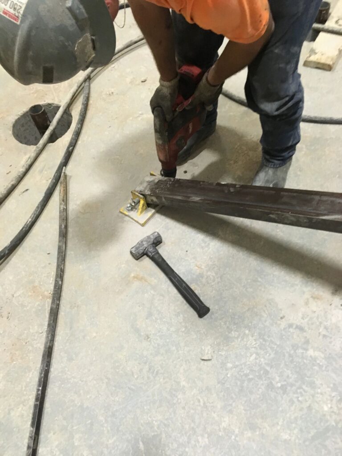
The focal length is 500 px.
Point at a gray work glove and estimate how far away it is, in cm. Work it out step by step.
Position in the image: (165, 97)
Edges: (166, 120), (177, 75)
Size in pixels = sqrt((177 - 166)^2 + (120 - 75)^2) = 46 px
True size ≈ 14.1 cm
Depth = focal length * true size / size in pixels = 500 * 14.1 / 46 = 153.3 cm
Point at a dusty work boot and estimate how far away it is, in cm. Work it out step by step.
Position in the image: (196, 141)
Edges: (177, 164), (215, 120)
Size in pixels = sqrt((215 - 177)^2 + (164 - 120)^2) = 58 px
True size ≈ 21.5 cm
Depth = focal length * true size / size in pixels = 500 * 21.5 / 58 = 185.3 cm
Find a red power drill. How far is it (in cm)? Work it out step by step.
Position in the image: (179, 122)
Edges: (162, 175), (195, 67)
Size in pixels = sqrt((195 - 162)^2 + (175 - 67)^2) = 113 px
True size ≈ 35.9 cm
Depth = focal length * true size / size in pixels = 500 * 35.9 / 113 = 158.8 cm
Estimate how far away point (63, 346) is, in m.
1.46
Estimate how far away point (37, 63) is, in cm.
119.7
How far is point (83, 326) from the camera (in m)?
1.49
